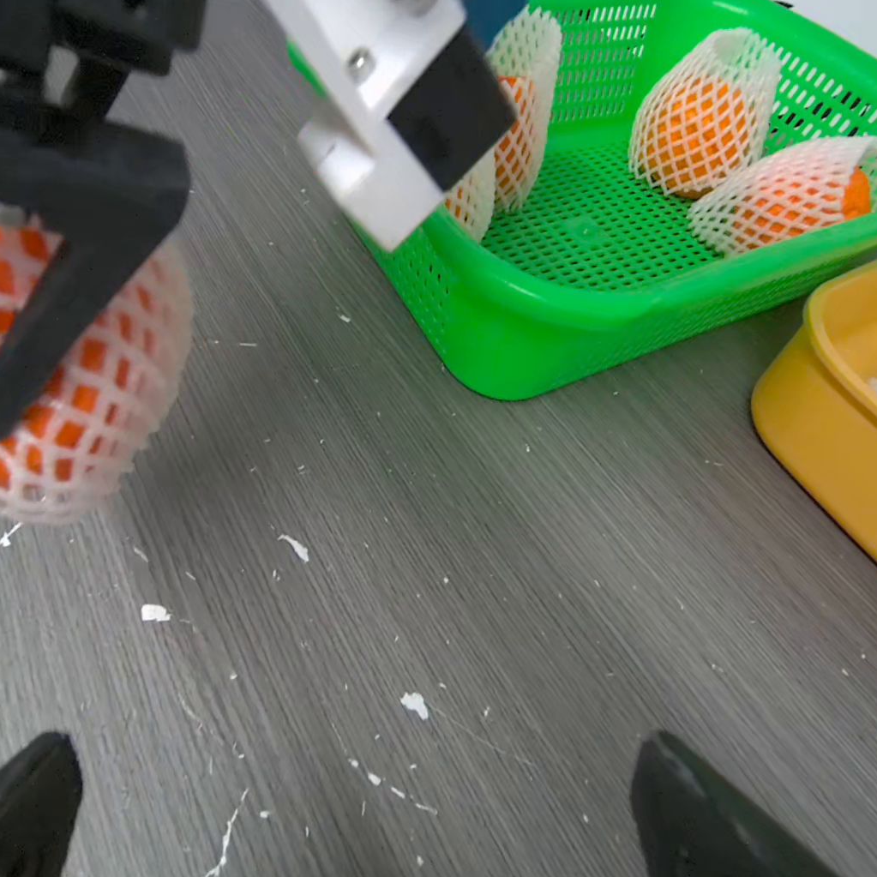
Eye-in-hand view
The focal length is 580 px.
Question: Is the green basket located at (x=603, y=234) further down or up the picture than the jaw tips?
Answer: up

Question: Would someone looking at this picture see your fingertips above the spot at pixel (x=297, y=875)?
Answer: yes

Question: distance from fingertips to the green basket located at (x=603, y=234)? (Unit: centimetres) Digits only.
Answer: 38.5

